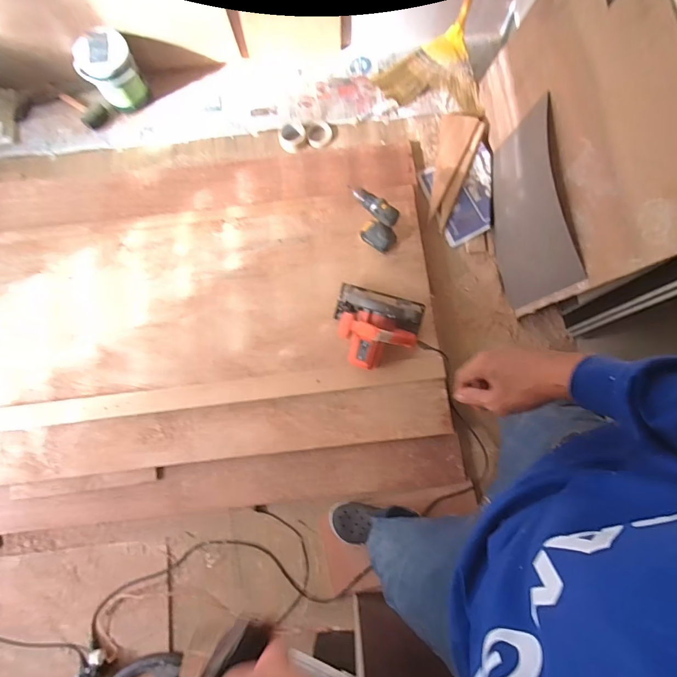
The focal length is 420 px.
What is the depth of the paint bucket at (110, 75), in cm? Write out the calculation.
Edge pixels: (90, 30), (131, 113)
Physical span ≈ 32.3 cm
Apparent span = √((131 - 90)² + (113 - 30)²) = 93 px
Depth = focal length × physical span / apparent span = 420 × 32.3 / 93 = 145.9 cm
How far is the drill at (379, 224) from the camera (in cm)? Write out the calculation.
Edge pixels: (369, 191), (381, 252)
Physical span ≈ 19.9 cm
Apparent span = √((381 - 369)² + (252 - 191)²) = 62 px
Depth = focal length × physical span / apparent span = 420 × 19.9 / 62 = 134.8 cm
